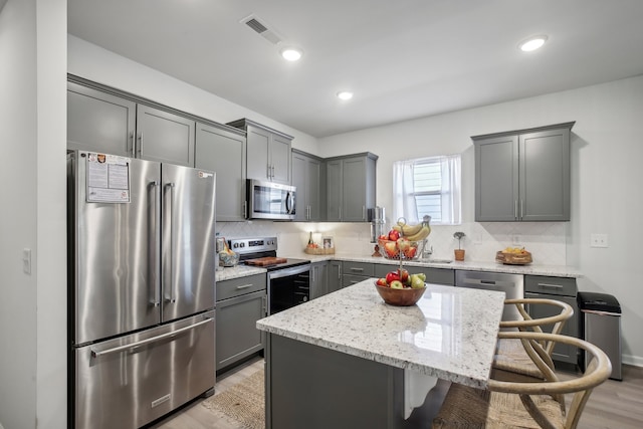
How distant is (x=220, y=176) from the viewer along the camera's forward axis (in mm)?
2992

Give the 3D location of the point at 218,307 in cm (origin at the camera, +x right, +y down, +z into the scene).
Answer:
(-86, 78, 256)

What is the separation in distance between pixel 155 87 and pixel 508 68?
3200 millimetres

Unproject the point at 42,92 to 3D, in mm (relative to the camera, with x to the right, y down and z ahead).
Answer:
(-1408, -614, 1554)

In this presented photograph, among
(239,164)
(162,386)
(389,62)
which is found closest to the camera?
(162,386)

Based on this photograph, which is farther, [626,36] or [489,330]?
[626,36]

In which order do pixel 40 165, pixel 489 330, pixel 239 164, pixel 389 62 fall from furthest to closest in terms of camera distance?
1. pixel 239 164
2. pixel 389 62
3. pixel 40 165
4. pixel 489 330

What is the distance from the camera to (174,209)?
6.98ft

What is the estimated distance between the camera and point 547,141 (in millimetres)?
3105

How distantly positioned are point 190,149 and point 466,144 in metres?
3.15

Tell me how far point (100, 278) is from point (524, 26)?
3.19m

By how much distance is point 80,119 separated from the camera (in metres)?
2.03

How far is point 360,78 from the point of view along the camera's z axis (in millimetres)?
2955

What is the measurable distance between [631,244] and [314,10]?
3.56m

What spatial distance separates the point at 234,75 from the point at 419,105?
83.4 inches

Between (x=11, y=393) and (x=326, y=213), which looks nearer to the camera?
(x=11, y=393)

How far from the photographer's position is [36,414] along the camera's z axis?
1547 millimetres

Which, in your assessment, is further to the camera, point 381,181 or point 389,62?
point 381,181

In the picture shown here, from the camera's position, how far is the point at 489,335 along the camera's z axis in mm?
1251

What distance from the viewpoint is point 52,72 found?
5.19 ft

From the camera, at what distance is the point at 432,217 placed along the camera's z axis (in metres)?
4.01

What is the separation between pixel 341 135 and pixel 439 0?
9.74 ft

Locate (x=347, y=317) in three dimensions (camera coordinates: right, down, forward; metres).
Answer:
(0.12, 0.49, 1.47)
